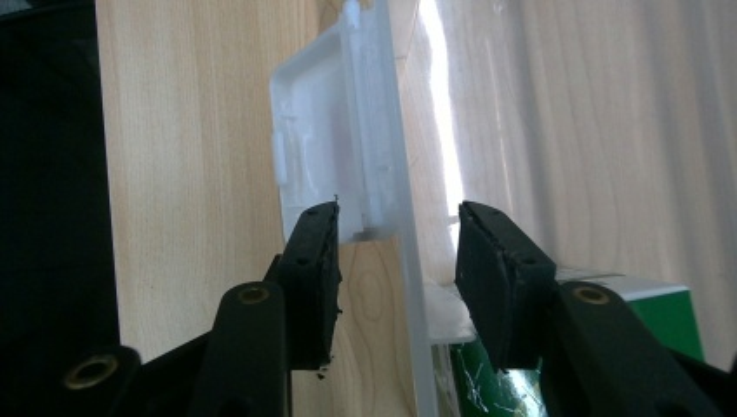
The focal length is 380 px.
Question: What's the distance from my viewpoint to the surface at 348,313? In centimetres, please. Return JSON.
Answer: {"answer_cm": 19.2}

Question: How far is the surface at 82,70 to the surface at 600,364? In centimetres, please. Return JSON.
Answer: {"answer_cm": 34.0}

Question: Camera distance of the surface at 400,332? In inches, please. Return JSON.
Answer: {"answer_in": 7.5}

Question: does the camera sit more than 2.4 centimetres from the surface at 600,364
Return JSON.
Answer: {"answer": true}

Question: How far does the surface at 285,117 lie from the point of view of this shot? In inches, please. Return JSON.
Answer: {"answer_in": 5.6}

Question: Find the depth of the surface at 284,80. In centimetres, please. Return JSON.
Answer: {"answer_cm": 14.3}

